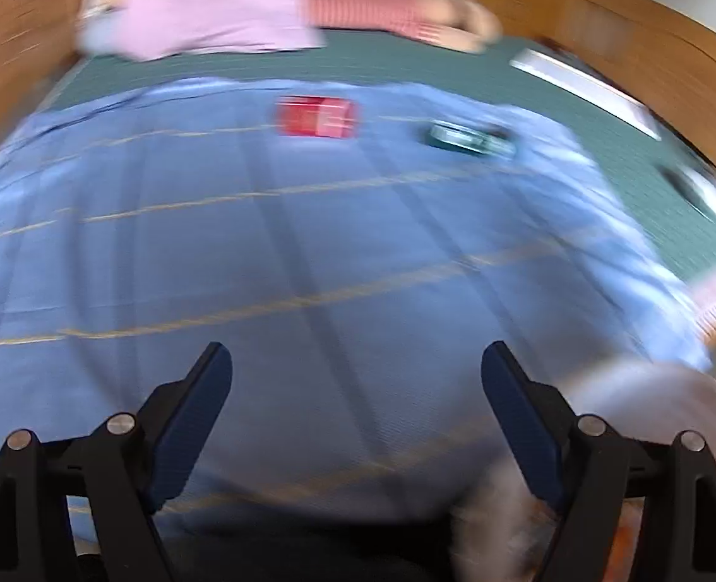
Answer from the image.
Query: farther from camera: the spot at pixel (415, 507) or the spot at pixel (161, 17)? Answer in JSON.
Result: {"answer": "spot at pixel (161, 17)"}
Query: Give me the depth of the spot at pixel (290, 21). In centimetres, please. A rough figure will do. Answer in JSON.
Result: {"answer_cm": 77}
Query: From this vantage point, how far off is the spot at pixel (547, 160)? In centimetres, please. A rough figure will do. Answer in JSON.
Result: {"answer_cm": 58}
